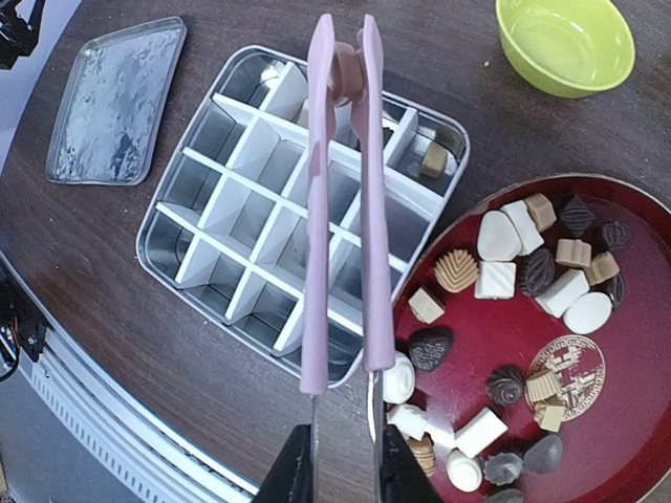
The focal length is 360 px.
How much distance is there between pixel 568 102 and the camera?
0.756 ft

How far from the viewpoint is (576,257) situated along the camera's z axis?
0.667 feet

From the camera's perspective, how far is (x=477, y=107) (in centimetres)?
24.6

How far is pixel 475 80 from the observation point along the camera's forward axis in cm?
24.6

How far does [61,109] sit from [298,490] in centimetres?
48.4

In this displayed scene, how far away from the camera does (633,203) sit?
0.671ft

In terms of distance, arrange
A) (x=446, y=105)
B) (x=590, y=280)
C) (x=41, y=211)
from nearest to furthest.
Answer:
(x=590, y=280) → (x=446, y=105) → (x=41, y=211)

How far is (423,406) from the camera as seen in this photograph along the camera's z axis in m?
0.24

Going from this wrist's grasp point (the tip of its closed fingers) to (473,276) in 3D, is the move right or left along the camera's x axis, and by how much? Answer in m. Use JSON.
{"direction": "right", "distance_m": 0.085}

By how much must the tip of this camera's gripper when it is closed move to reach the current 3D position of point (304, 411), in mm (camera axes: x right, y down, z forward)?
(-31, 74, 170)

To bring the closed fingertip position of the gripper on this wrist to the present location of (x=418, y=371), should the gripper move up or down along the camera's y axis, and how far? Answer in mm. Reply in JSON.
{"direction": "down", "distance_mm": 34}

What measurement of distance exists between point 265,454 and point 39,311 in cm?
33.4

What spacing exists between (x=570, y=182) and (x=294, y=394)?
261 millimetres

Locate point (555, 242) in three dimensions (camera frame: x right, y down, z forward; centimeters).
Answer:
(15.2, -0.5, 22.2)

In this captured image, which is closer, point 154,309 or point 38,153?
point 154,309

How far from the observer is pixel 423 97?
25.4cm

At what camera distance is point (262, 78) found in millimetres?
264

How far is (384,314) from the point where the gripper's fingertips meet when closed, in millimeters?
42

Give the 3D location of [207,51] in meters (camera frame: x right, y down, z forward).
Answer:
(-0.131, -0.193, 0.296)

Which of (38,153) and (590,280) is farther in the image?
(38,153)

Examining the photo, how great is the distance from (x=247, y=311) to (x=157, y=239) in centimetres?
9.0

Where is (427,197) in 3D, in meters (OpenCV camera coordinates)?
(0.050, -0.030, 0.202)

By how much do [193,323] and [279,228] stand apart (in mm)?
127

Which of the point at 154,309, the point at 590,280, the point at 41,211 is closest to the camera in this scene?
the point at 590,280

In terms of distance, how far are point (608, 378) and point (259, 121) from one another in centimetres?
32.6

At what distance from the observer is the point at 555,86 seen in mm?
198

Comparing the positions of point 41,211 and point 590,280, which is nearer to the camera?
point 590,280
